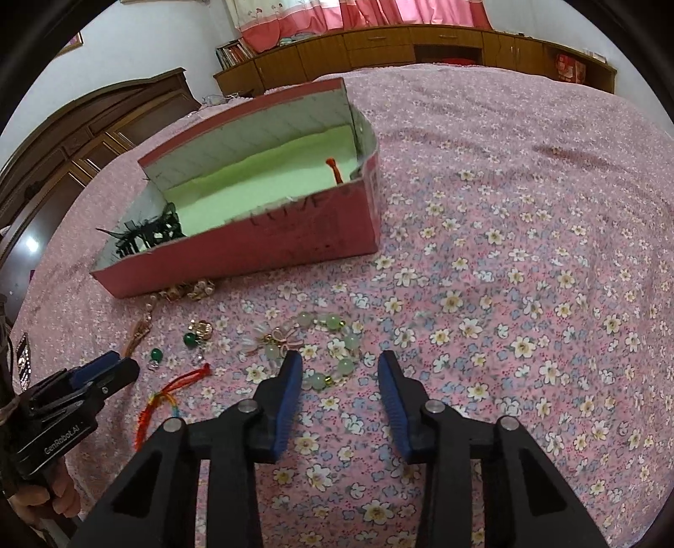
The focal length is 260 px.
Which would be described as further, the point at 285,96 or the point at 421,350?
the point at 285,96

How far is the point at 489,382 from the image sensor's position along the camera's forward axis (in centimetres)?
9.2

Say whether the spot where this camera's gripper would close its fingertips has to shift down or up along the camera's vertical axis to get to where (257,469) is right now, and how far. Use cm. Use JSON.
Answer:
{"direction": "down", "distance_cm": 4.3}

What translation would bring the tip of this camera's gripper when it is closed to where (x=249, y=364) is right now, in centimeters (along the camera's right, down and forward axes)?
(-4.9, 0.2, 0.1)

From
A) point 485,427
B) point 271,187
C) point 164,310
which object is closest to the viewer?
point 485,427

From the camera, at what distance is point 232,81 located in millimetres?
1501

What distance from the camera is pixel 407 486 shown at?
3.06 inches

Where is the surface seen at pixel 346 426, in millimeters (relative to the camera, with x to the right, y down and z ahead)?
(3, 56, 99)

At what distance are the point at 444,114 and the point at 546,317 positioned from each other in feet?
0.899

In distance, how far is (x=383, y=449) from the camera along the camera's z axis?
0.089 meters

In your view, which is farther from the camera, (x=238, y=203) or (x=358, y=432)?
(x=238, y=203)

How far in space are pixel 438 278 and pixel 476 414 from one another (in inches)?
2.78

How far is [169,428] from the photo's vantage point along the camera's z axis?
61mm

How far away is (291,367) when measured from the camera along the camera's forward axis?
104 millimetres

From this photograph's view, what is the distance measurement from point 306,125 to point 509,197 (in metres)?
0.198

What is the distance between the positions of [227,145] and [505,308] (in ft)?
0.966

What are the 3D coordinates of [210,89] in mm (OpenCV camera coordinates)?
(-1048, -1675, 1447)

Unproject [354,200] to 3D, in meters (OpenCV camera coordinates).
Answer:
(0.009, -0.047, 0.126)

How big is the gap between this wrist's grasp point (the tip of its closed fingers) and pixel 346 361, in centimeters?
1.1

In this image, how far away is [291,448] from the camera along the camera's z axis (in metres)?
0.098

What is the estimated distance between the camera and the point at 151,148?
582mm

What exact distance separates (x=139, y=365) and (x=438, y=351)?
0.206 meters

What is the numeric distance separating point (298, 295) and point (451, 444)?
113 mm

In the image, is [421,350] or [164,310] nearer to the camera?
[421,350]

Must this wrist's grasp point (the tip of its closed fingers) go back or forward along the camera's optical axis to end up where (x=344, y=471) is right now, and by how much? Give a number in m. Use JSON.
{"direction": "back", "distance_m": 0.042}

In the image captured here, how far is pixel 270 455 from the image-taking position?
6.4 centimetres

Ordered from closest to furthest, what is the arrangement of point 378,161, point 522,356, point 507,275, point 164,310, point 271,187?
1. point 522,356
2. point 507,275
3. point 378,161
4. point 164,310
5. point 271,187
